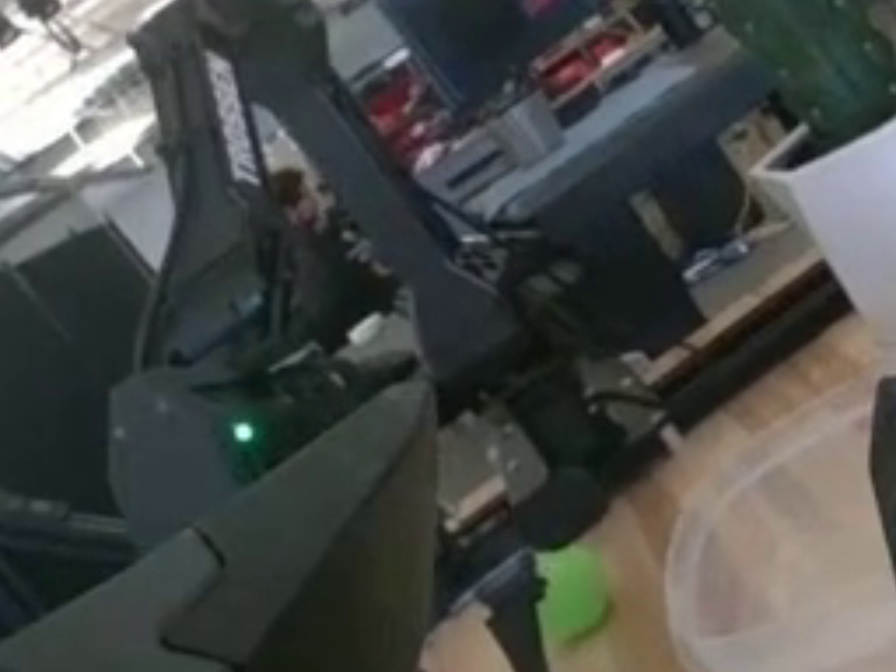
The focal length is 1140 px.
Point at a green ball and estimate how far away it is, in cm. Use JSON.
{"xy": [582, 621], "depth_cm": 60.8}
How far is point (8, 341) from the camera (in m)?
4.976
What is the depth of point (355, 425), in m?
0.093
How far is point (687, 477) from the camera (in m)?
0.703
